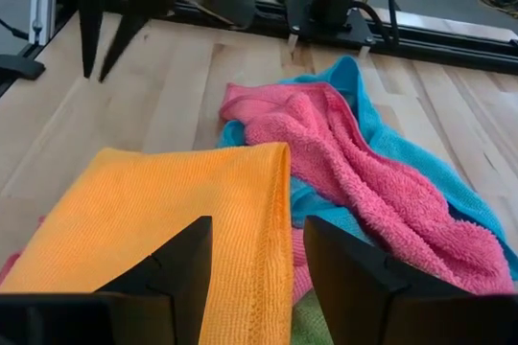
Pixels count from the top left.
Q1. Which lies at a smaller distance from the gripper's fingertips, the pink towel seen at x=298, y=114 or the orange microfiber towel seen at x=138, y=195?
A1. orange microfiber towel

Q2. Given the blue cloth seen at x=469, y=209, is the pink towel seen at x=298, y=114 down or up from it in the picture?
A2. up

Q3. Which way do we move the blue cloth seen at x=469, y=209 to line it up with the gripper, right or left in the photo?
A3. left

